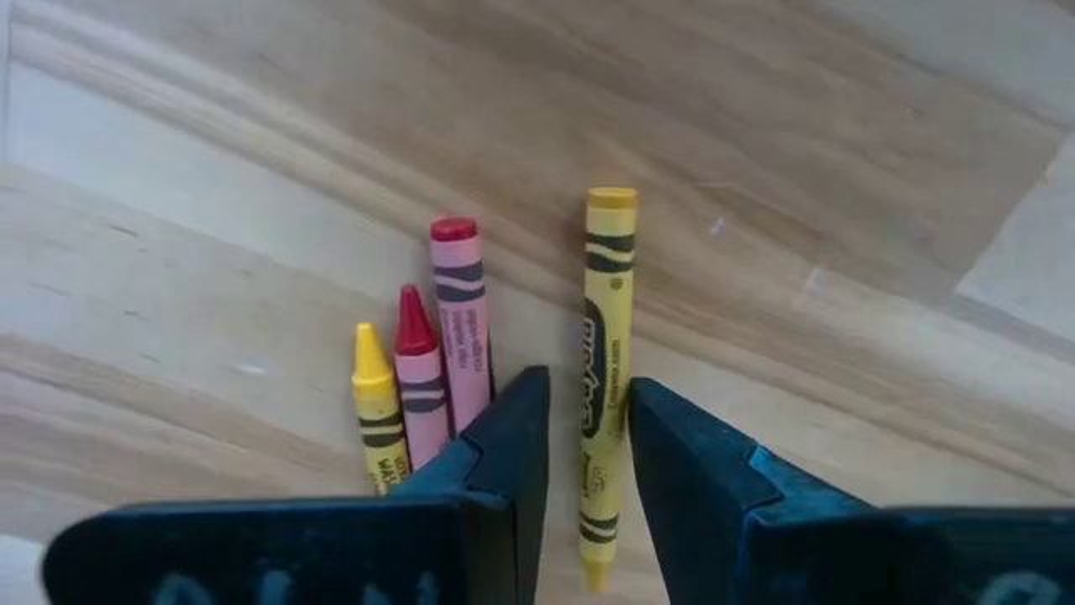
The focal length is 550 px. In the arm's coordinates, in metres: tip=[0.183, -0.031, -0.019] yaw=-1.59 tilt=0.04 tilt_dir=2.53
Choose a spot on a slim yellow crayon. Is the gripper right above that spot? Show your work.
Slim yellow crayon: pixel (603, 378)
Where the gripper would land: (598, 397)
Error right in the image ≈ 0.000 m
Error up in the image ≈ 0.007 m
Image right, in the arm's axes = (cos(yaw), sin(yaw)) = (cos(-1.59), sin(-1.59)) = (-0.019, -1.000)
Image up, in the arm's axes = (-sin(yaw), cos(yaw)) = (1.000, -0.019)
Move = error right × image right + error up × image up = 0.000 × (-0.019, -1.000) + 0.007 × (1.000, -0.019) = (0.007, 0.000) m
New position = tip + move = (0.183, -0.031) + (0.007, 0.000) = (0.190, -0.031) m
Length of the move = √(0.007² + 0.000²) = 0.007 m
Lined up (within 0.02 m)? 0.007 < 0.02, so yes
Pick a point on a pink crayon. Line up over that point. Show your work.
Pink crayon: pixel (461, 320)
Where the gripper would land: (598, 397)
Error right in the image ≈ -0.026 m
Error up in the image ≈ 0.018 m
Image right, in the arm's axes = (cos(yaw), sin(yaw)) = (cos(-1.59), sin(-1.59)) = (-0.019, -1.000)
Image up, in the arm's axes = (-sin(yaw), cos(yaw)) = (1.000, -0.019)
Move = error right × image right + error up × image up = -0.026 × (-0.019, -1.000) + 0.018 × (1.000, -0.019) = (0.018, 0.026) m
New position = tip + move = (0.183, -0.031) + (0.018, 0.026) = (0.201, -0.005) m
Length of the move = √(0.018² + 0.026²) = 0.032 m
Lined up already (within 0.02 m)? 0.032 ≥ 0.02, so no
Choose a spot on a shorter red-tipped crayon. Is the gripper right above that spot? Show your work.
Shorter red-tipped crayon: pixel (419, 378)
Where the gripper would land: (598, 397)
Error right in the image ≈ -0.034 m
Error up in the image ≈ 0.007 m
Image right, in the arm's axes = (cos(yaw), sin(yaw)) = (cos(-1.59), sin(-1.59)) = (-0.019, -1.000)
Image up, in the arm's axes = (-sin(yaw), cos(yaw)) = (1.000, -0.019)
Move = error right × image right + error up × image up = -0.034 × (-0.019, -1.000) + 0.007 × (1.000, -0.019) = (0.008, 0.034) m
New position = tip + move = (0.183, -0.031) + (0.008, 0.034) = (0.191, 0.003) m
Length of the move = √(0.008² + 0.034²) = 0.035 m
Lined up (within 0.02 m)? 0.035 ≥ 0.02, so no
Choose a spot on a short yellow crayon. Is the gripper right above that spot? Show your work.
Short yellow crayon: pixel (378, 420)
Where the gripper would land: (598, 397)
Error right in the image ≈ -0.043 m
Error up in the image ≈ -0.002 m
Image right, in the arm's axes = (cos(yaw), sin(yaw)) = (cos(-1.59), sin(-1.59)) = (-0.019, -1.000)
Image up, in the arm's axes = (-sin(yaw), cos(yaw)) = (1.000, -0.019)
Move = error right × image right + error up × image up = -0.043 × (-0.019, -1.000) + (-0.002) × (1.000, -0.019) = (-0.001, 0.043) m
New position = tip + move = (0.183, -0.031) + (-0.001, 0.043) = (0.182, 0.012) m
Length of the move = √((-0.001)² + 0.043²) = 0.043 m
Lined up (within 0.02 m)? 0.043 ≥ 0.02, so no
